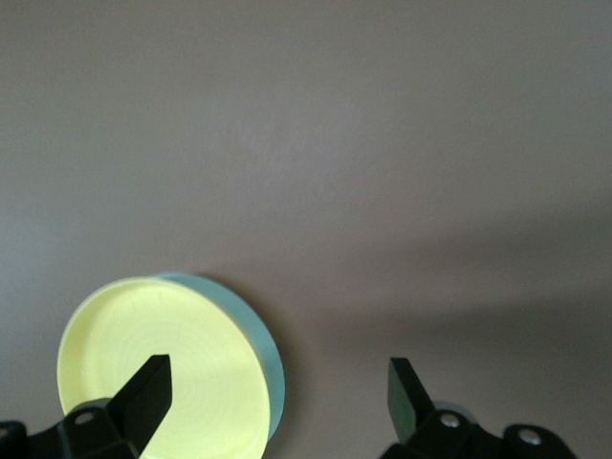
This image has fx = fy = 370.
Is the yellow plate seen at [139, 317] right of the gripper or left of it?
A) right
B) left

B)

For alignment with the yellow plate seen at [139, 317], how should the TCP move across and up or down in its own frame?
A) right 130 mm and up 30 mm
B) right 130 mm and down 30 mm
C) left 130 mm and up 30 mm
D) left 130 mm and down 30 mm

D)

